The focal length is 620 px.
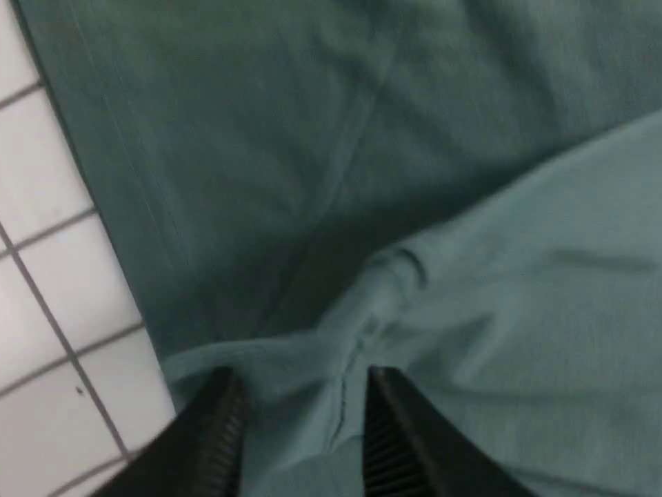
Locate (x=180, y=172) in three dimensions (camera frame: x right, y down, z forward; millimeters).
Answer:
(-48, -24, 197)

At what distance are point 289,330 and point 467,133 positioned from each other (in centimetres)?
8.3

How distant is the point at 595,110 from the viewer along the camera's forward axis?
188mm

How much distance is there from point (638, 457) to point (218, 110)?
0.580 ft

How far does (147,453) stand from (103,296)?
0.137 meters

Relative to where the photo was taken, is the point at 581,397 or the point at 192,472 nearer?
the point at 192,472

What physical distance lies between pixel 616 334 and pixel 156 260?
150 mm

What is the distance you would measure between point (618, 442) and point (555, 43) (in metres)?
0.129

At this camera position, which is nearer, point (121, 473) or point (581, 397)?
point (121, 473)

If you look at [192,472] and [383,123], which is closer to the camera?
[192,472]

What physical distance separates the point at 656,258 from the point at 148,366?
168mm

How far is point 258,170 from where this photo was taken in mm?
193

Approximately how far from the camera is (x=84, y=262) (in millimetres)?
205

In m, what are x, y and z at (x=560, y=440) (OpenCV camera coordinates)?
(0.075, 0.064, 0.211)

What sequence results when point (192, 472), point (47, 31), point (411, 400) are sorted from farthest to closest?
1. point (47, 31)
2. point (411, 400)
3. point (192, 472)

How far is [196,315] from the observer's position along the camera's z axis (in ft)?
0.674

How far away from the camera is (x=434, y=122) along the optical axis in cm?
19.0

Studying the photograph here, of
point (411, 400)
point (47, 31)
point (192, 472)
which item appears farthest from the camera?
point (47, 31)

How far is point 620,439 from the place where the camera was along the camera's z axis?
0.691 ft

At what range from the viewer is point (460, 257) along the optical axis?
193 mm

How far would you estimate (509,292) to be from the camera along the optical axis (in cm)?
20.0

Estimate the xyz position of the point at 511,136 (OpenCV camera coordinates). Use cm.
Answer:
(5.4, -3.4, 19.1)

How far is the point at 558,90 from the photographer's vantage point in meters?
0.187
